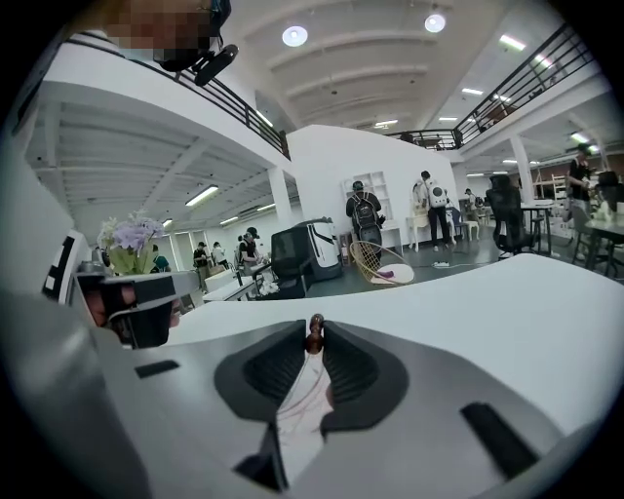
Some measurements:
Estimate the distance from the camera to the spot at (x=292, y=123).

15.6 feet

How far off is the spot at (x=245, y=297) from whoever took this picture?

7.1 feet

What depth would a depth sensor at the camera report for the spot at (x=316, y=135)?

11.2 feet

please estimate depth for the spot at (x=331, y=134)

10.9 feet

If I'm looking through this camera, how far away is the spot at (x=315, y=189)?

12.2 feet

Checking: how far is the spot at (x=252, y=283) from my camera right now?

6.1 feet

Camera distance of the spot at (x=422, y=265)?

7.3 feet

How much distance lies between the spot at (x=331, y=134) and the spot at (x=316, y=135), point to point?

1.4 feet

